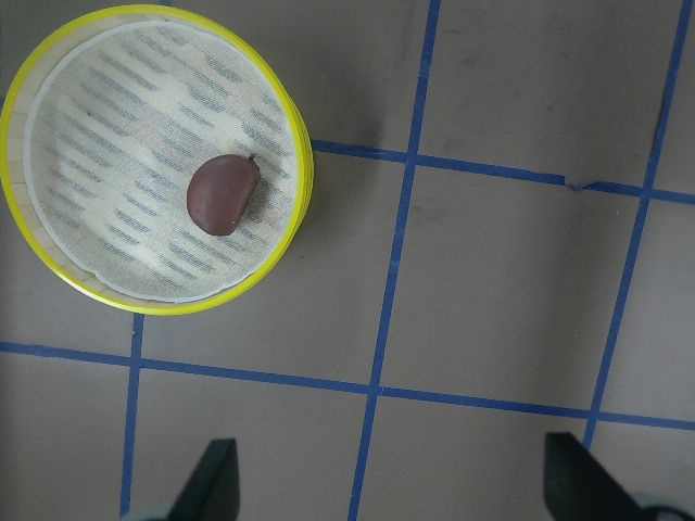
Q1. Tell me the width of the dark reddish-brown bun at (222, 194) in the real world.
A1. 4.6 cm

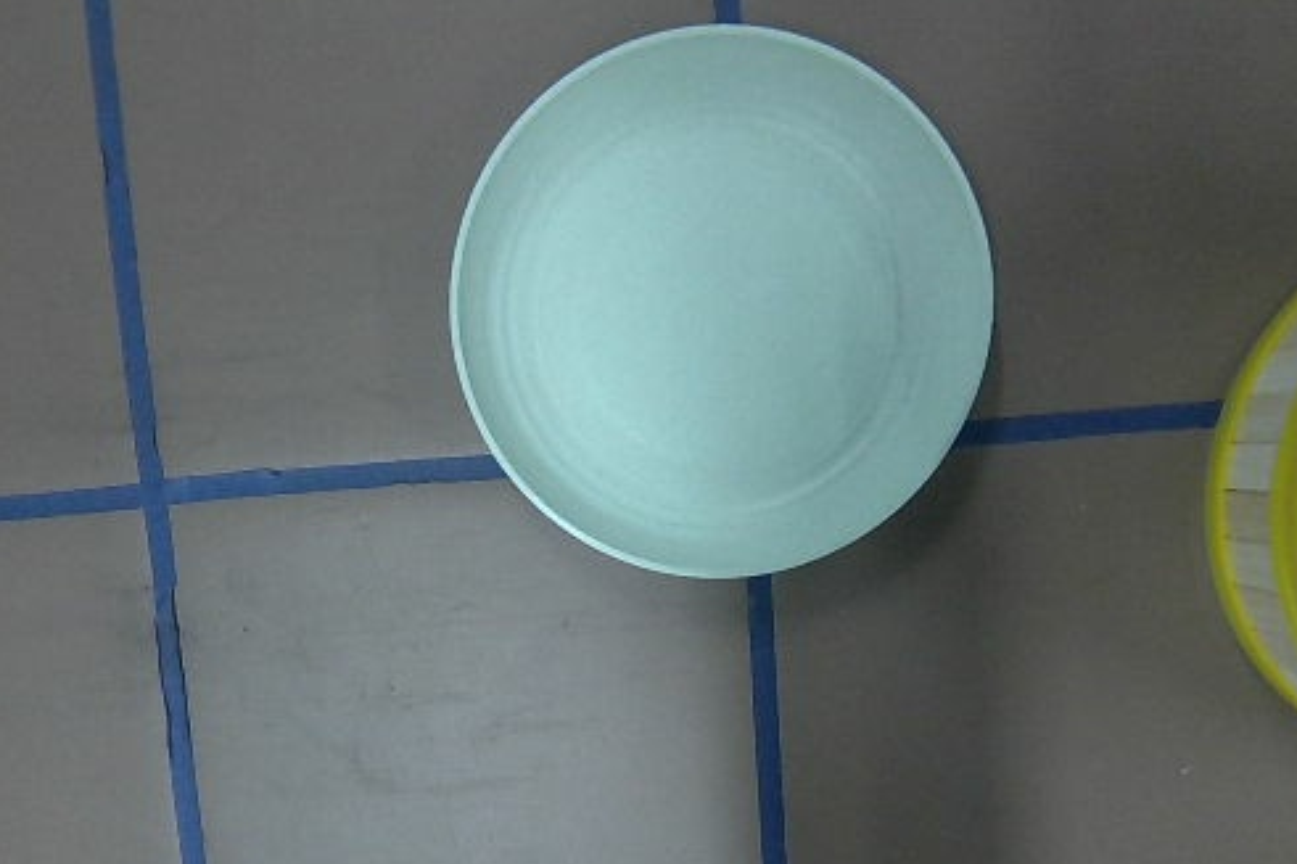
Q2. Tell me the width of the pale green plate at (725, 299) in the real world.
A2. 19.9 cm

